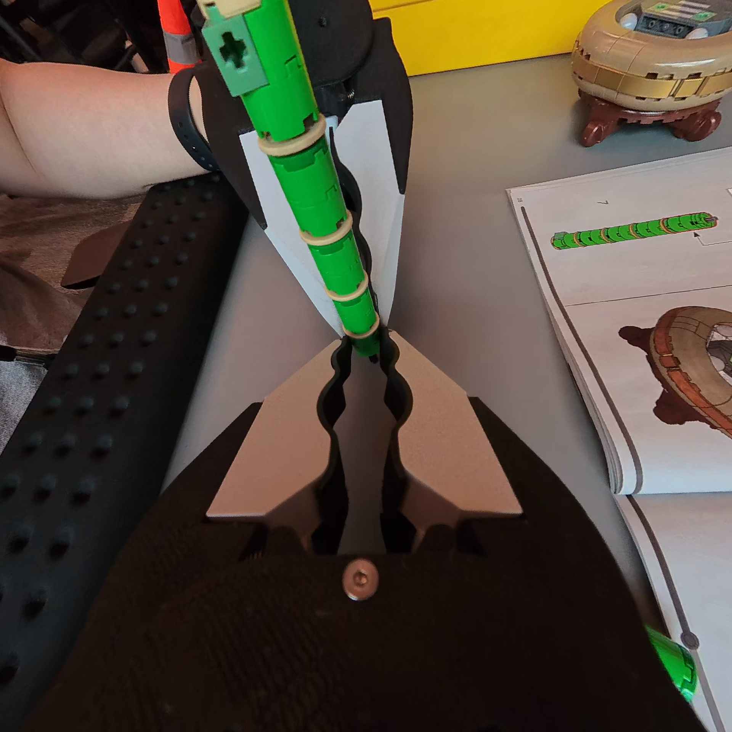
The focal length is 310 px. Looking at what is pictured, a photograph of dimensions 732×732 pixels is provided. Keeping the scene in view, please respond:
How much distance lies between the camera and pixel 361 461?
15.2cm

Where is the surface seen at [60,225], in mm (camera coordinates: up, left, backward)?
(789, 1708, -1719)

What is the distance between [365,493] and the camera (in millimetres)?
146

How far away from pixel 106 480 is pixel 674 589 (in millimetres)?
242

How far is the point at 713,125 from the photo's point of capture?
0.187 m

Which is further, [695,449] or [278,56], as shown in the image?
[695,449]

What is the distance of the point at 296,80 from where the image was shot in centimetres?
6.2

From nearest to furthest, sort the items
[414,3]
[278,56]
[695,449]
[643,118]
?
[278,56]
[695,449]
[643,118]
[414,3]

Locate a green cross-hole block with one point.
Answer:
(233, 55)

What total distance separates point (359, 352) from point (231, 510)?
0.311 ft

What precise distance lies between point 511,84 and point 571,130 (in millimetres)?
84

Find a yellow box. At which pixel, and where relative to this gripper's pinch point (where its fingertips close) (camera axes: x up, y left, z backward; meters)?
[475, 31], offset (0.273, -0.096, -0.110)

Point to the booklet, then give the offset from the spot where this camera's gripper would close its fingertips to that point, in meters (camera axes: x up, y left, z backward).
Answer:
(633, 356), offset (-0.009, -0.125, 0.012)

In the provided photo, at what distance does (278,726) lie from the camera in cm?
3.7

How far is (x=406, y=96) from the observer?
0.446ft

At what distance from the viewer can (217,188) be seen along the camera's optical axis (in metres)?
0.242

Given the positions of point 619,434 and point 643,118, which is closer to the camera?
point 619,434

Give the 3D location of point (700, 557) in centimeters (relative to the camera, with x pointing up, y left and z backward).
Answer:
(-6.9, -12.0, -11.1)

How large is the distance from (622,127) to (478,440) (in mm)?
277

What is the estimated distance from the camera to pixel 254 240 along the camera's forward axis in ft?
0.789
